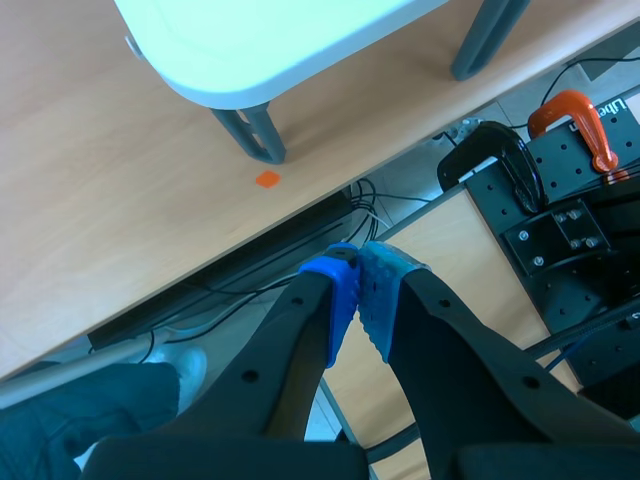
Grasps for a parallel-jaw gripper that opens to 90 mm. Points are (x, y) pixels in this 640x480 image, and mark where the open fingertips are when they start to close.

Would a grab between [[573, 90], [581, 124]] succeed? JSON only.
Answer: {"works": false, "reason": "finger_hits_object"}

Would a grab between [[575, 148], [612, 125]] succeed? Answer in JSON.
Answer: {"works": true}

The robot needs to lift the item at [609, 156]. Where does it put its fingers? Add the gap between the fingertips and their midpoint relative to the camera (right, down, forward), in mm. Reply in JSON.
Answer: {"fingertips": [[574, 137], [605, 121]], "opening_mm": 36, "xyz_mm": [283, -126, 412]}

